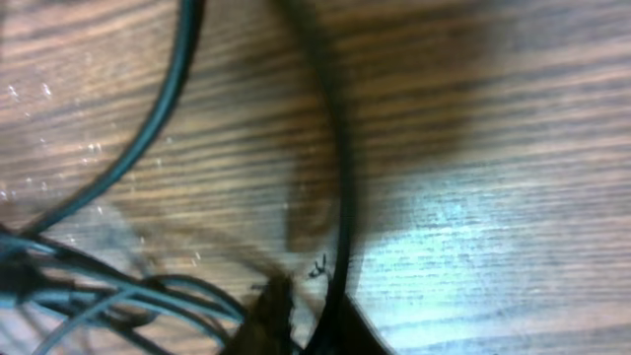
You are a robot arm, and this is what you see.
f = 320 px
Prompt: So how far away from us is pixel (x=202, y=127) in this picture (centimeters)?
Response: approx. 9.1 centimeters

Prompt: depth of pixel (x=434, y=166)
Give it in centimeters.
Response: approx. 8.4 centimeters

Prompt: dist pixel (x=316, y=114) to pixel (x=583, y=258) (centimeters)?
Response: approx. 8.4 centimeters

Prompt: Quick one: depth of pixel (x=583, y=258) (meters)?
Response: approx. 0.089 meters

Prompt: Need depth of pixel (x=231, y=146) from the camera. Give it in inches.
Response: approx. 3.6 inches

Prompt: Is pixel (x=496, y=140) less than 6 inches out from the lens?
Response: yes

